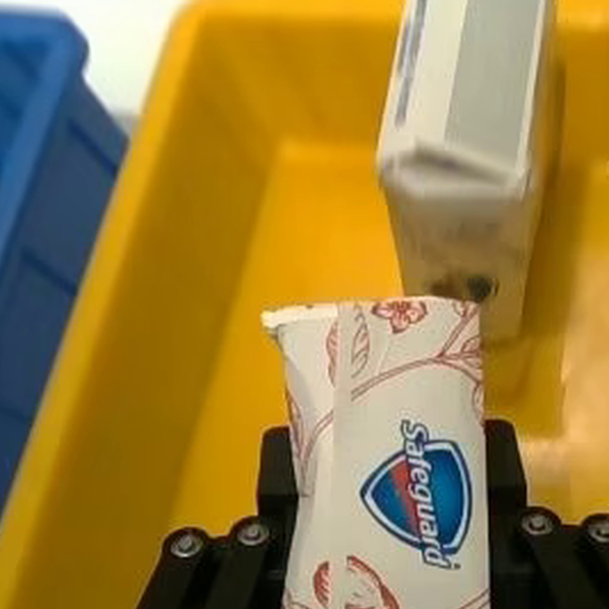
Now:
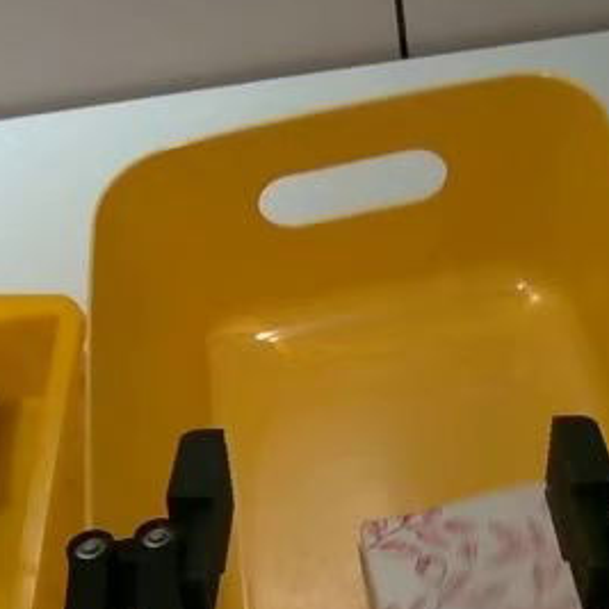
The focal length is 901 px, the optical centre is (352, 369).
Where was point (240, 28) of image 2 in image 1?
out of view
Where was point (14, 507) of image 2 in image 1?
[585, 328]
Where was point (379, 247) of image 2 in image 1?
out of view
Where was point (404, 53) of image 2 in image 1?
out of view
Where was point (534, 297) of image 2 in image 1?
out of view
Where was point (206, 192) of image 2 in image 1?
out of view
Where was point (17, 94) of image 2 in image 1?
out of view
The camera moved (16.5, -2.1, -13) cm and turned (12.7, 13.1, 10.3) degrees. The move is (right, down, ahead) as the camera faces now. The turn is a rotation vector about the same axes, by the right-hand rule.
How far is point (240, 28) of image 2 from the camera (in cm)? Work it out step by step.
Match in image 1: out of view, so can't triangulate
Estimated depth ≈ 52.2 cm
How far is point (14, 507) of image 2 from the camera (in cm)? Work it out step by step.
Match in image 1: (585, 328)
Lens distortion: small
Corrected for the turn = (585, 328) rotated by (-12.7, -13.1, -10.3) degrees = (383, 505)
Disparity in x = 383 - 14 = 369 px
Pixels from centre = 383 - 352 = 31 px
Depth = (focal length · move right - pixels from centre · move ahead) / disparity = (901 · 16.5 - 31 · (-13)) / 369 = (14866.5 - (-403)) / 369 = 15269.5 / 369 = 41.4 cm
